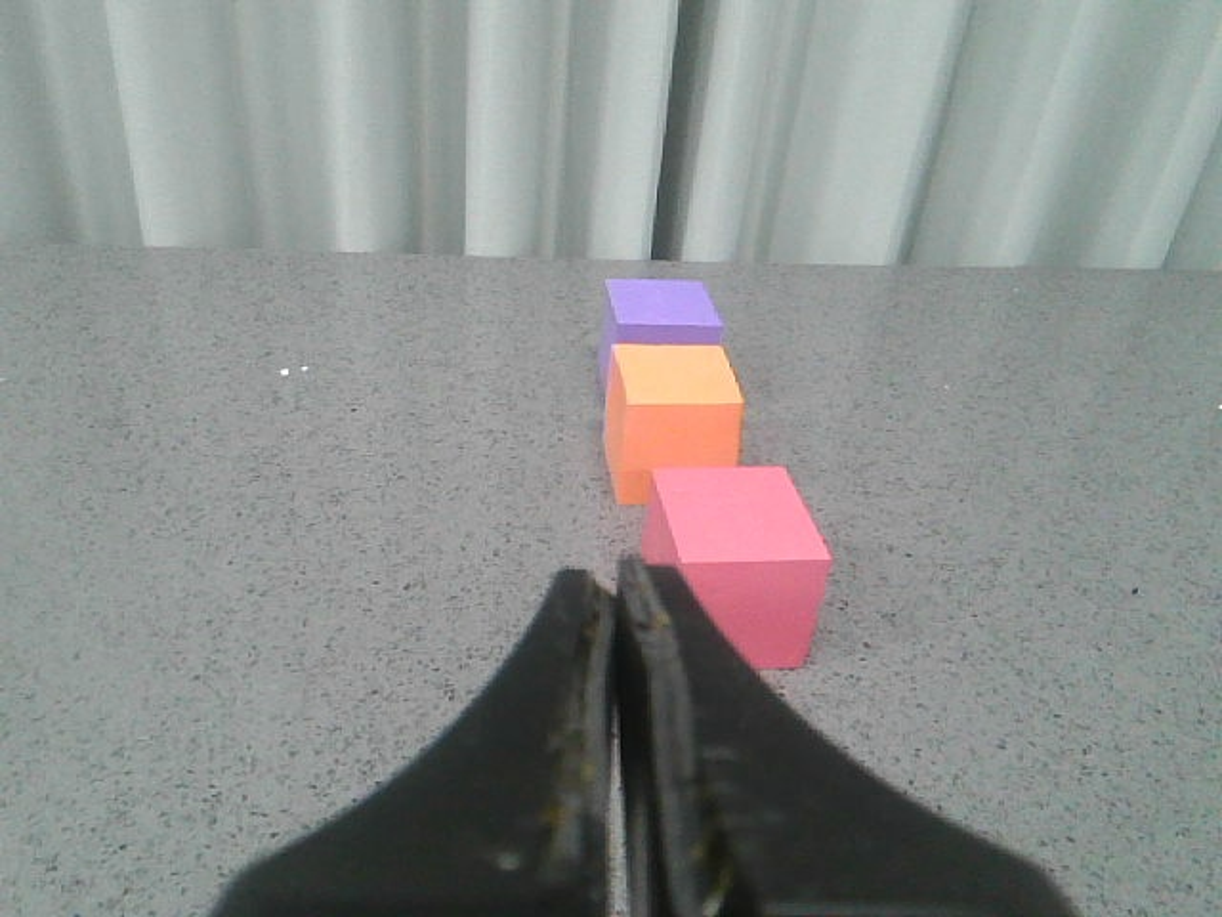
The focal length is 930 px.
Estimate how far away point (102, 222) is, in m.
0.71
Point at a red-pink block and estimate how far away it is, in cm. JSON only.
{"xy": [736, 530], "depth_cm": 37.1}
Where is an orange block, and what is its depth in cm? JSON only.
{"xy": [673, 392], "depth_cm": 45.5}
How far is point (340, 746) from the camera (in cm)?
34.2
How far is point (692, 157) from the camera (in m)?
0.73
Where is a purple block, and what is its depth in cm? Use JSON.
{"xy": [646, 310], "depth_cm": 53.4}
